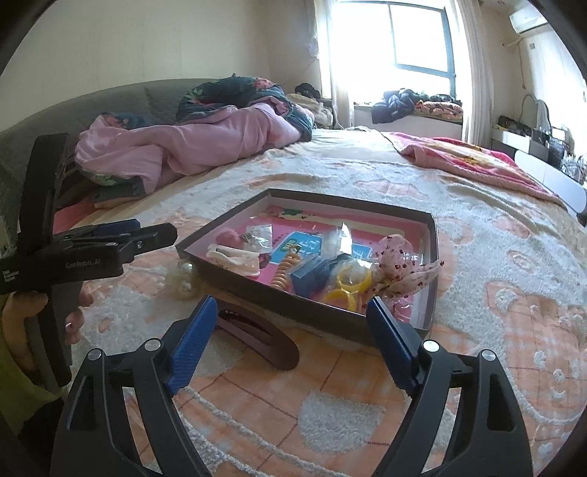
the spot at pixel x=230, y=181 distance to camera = 61 centimeters
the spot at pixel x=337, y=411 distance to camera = 12 centimeters
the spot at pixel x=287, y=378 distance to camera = 15 centimeters
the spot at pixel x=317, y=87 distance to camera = 225 centimeters
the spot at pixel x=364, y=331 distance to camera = 17 centimeters
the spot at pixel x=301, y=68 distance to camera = 219 centimeters
